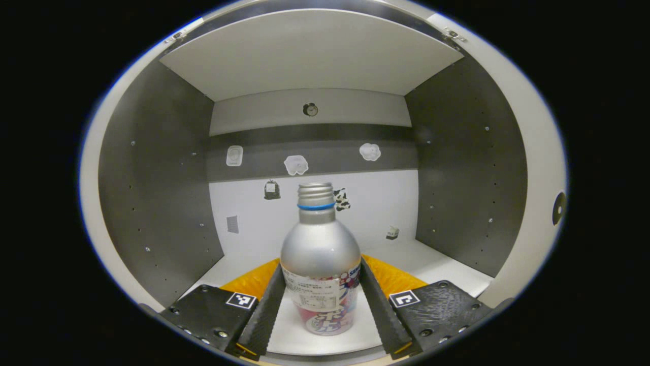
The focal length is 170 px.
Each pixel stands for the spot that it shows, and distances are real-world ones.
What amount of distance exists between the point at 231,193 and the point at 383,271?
1.004ft

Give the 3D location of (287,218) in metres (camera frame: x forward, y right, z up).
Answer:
(0.309, -0.074, -0.073)

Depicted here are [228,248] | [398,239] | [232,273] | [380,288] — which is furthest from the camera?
[398,239]

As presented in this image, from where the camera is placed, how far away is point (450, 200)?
0.778 feet

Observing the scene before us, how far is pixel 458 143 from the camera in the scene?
0.201m

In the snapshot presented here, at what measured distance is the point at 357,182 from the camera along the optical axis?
12.60 inches

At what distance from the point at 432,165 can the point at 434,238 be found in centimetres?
17.5

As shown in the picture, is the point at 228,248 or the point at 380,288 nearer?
the point at 380,288

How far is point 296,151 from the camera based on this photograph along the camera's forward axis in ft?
0.996

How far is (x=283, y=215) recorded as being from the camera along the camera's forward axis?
0.308 metres

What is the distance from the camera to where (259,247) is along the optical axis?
0.307 m

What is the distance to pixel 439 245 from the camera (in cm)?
25.5

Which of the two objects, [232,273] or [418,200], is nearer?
[232,273]

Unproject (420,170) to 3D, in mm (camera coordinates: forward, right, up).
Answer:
(327, 221, 41)

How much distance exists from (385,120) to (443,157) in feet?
0.520

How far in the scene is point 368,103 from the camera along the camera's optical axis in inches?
12.44

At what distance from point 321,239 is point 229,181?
0.273m

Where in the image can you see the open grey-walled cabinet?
(152,168)

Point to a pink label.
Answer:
(328, 318)
